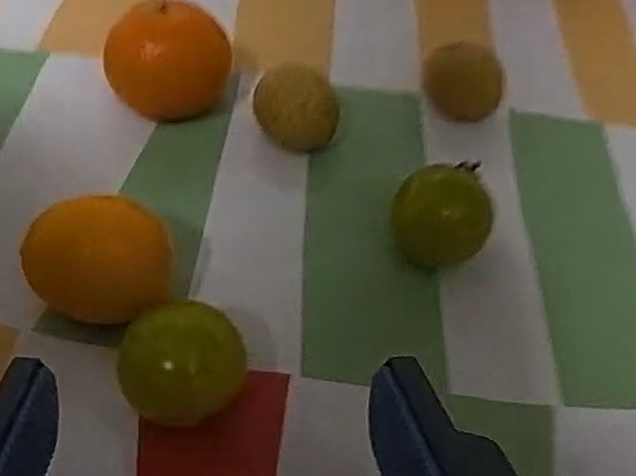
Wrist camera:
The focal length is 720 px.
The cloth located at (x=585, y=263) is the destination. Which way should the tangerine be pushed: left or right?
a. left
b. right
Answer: b. right
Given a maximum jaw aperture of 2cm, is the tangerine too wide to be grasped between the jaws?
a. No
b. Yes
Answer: b. Yes
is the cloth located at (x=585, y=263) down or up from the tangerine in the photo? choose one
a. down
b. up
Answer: a. down
